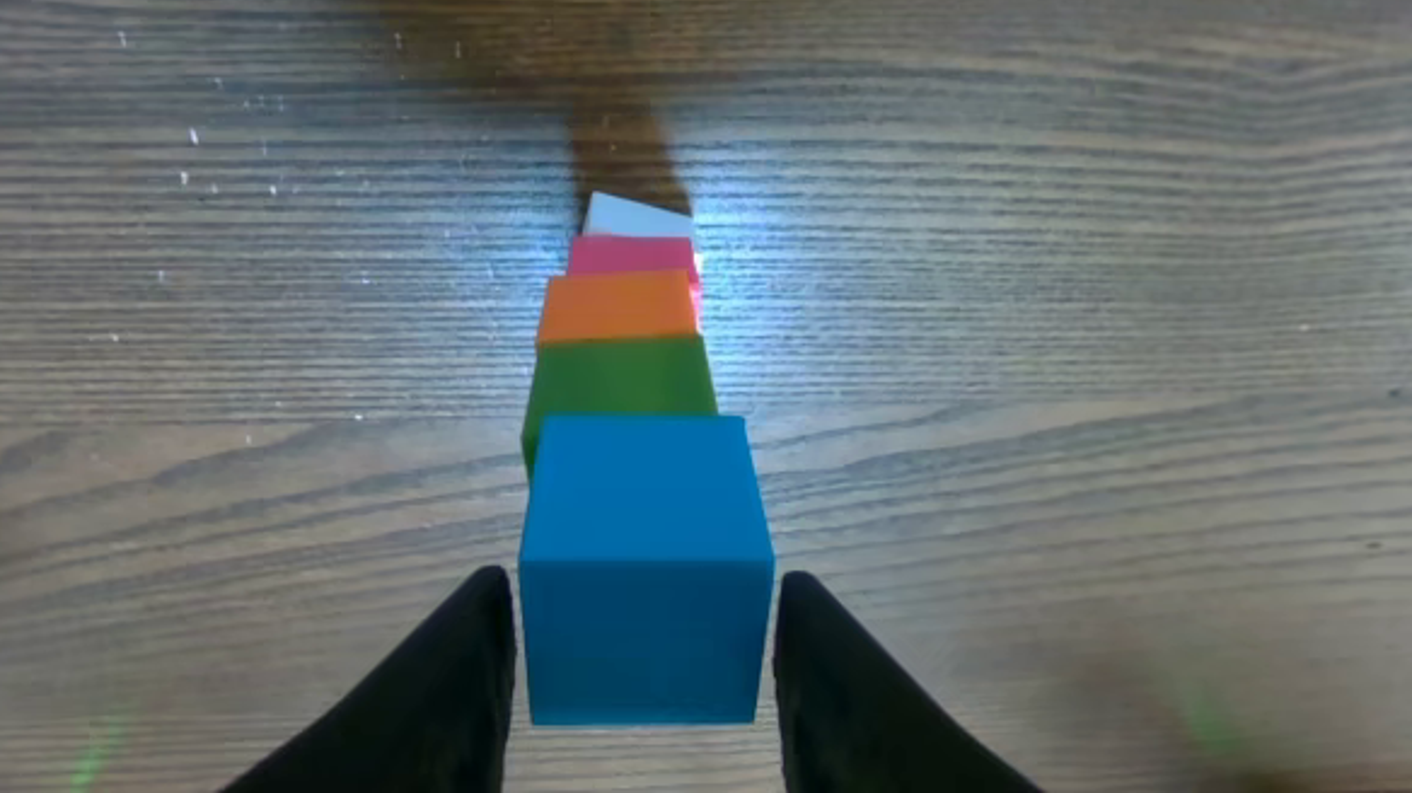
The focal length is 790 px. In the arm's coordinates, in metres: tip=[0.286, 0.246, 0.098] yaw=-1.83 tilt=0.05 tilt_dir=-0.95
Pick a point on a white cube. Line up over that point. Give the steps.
White cube: at (637, 216)
Going straight down, the gripper lands at: (649, 609)
Offset right in the picture ≈ -0.001 m
Offset up in the picture ≈ 0.019 m
Picture right, in the arm's axes = (cos(yaw), sin(yaw)) = (cos(-1.83), sin(-1.83)) = (-0.256, -0.967)
Picture up, in the arm's axes = (-sin(yaw), cos(yaw)) = (0.967, -0.256)
Move = offset right × picture right + offset up × picture up = -0.001 × (-0.256, -0.967) + 0.019 × (0.967, -0.256) = (0.019, -0.004) m
Goal = tip + move = (0.286, 0.246) + (0.019, -0.004) = (0.305, 0.242) m
Distance to move = √(0.019² + (-0.004)²) = 0.019 m
Already lined up (within 0.02 m)? 0.019 < 0.02, so yes
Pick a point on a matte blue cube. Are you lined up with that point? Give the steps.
Matte blue cube: at (644, 564)
Going straight down, the gripper lands at: (649, 609)
Offset right in the picture ≈ -0.001 m
Offset up in the picture ≈ 0.018 m
Picture right, in the arm's axes = (cos(yaw), sin(yaw)) = (cos(-1.83), sin(-1.83)) = (-0.256, -0.967)
Picture up, in the arm's axes = (-sin(yaw), cos(yaw)) = (0.967, -0.256)
Move = offset right × picture right + offset up × picture up = -0.001 × (-0.256, -0.967) + 0.018 × (0.967, -0.256) = (0.018, -0.004) m
Goal = tip + move = (0.286, 0.246) + (0.018, -0.004) = (0.304, 0.242) m
Distance to move = √(0.018² + (-0.004)²) = 0.018 m
Lined up (within 0.02 m)? 0.018 < 0.02, so yes
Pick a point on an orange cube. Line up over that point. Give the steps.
Orange cube: at (617, 305)
Going straight down, the gripper lands at: (649, 609)
Offset right in the picture ≈ -0.005 m
Offset up in the picture ≈ 0.022 m
Picture right, in the arm's axes = (cos(yaw), sin(yaw)) = (cos(-1.83), sin(-1.83)) = (-0.256, -0.967)
Picture up, in the arm's axes = (-sin(yaw), cos(yaw)) = (0.967, -0.256)
Move = offset right × picture right + offset up × picture up = -0.005 × (-0.256, -0.967) + 0.022 × (0.967, -0.256) = (0.023, -0.001) m
Goal = tip + move = (0.286, 0.246) + (0.023, -0.001) = (0.309, 0.245) m
Distance to move = √(0.023² + (-0.001)²) = 0.023 m
Already lined up (within 0.02 m)? 0.023 ≥ 0.02, so no
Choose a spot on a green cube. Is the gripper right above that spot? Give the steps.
Green cube: at (620, 378)
Going straight down, the gripper lands at: (649, 609)
Offset right in the picture ≈ -0.004 m
Offset up in the picture ≈ 0.019 m
Picture right, in the arm's axes = (cos(yaw), sin(yaw)) = (cos(-1.83), sin(-1.83)) = (-0.256, -0.967)
Picture up, in the arm's axes = (-sin(yaw), cos(yaw)) = (0.967, -0.256)
Move = offset right × picture right + offset up × picture up = -0.004 × (-0.256, -0.967) + 0.019 × (0.967, -0.256) = (0.019, -0.001) m
Goal = tip + move = (0.286, 0.246) + (0.019, -0.001) = (0.305, 0.245) m
Distance to move = √(0.019² + (-0.001)²) = 0.019 m
Lined up (within 0.02 m)? 0.019 < 0.02, so yes
